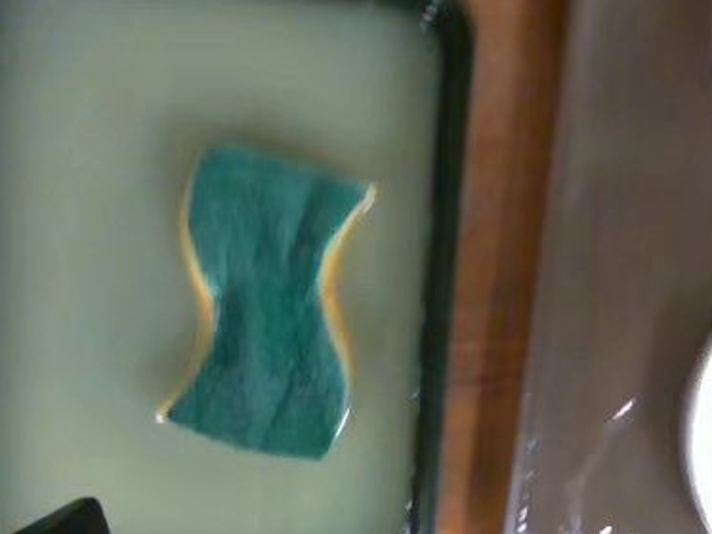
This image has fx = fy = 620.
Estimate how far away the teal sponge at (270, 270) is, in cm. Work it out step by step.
Physical span ~ 11.8 cm
Endpoints: (248, 449), (284, 157)
Span in pixels = sqrt((284 - 248)**2 + (449 - 157)**2) = 294 px
Distance = focal length * physical span / span in pixels = 620 * 11.8 / 294 = 24.9 cm
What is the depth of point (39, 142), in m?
0.242
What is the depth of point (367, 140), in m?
0.266
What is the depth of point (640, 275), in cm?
30.5
